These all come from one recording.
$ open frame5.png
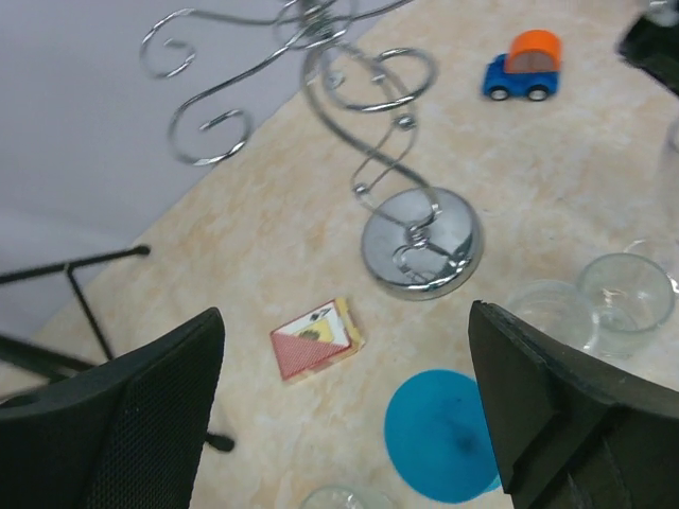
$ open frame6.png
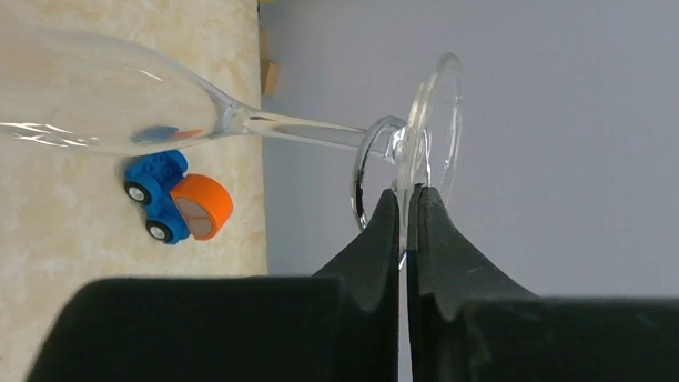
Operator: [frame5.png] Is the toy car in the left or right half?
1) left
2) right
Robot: 2
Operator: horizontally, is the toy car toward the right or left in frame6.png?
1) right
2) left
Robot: 2
